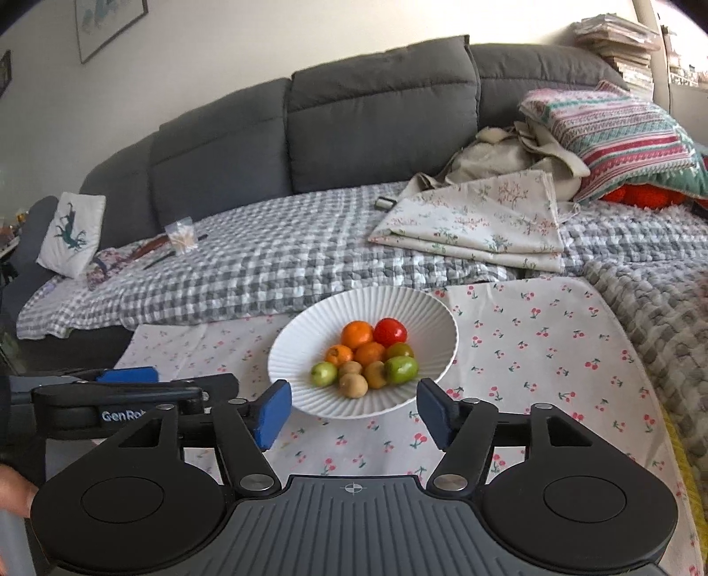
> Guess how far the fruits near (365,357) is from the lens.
359mm
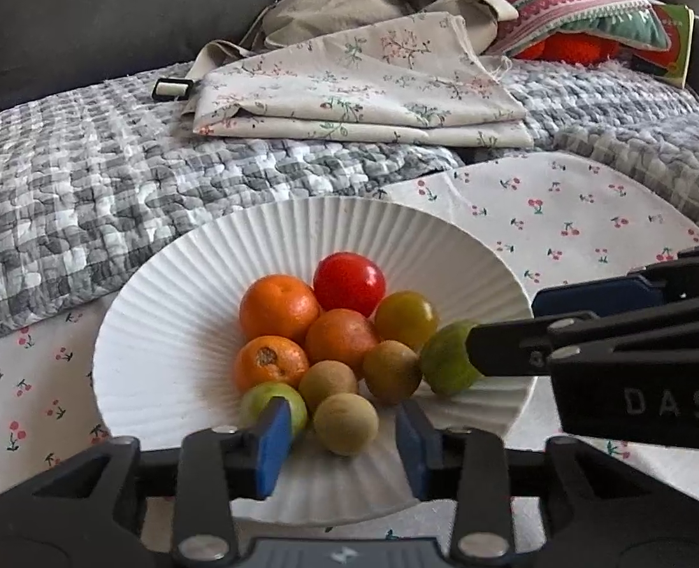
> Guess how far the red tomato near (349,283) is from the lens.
247mm
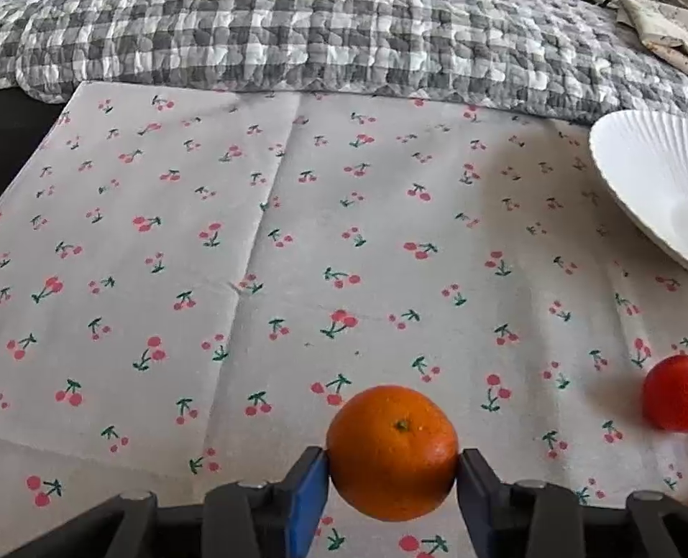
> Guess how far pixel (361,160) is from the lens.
343mm
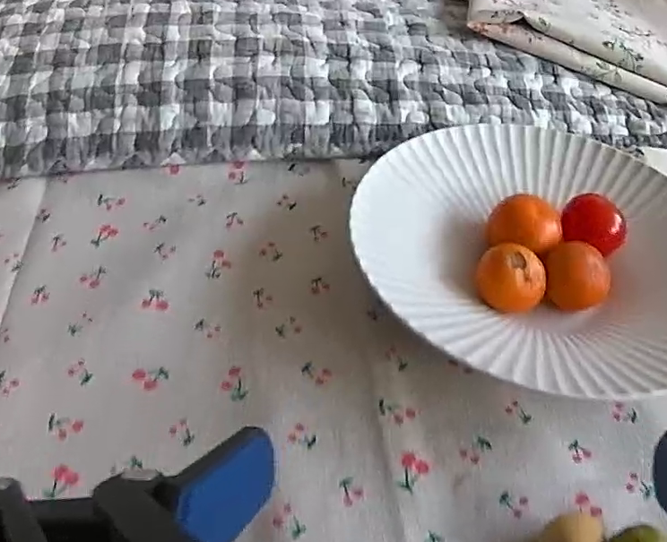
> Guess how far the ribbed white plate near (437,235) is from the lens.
364mm
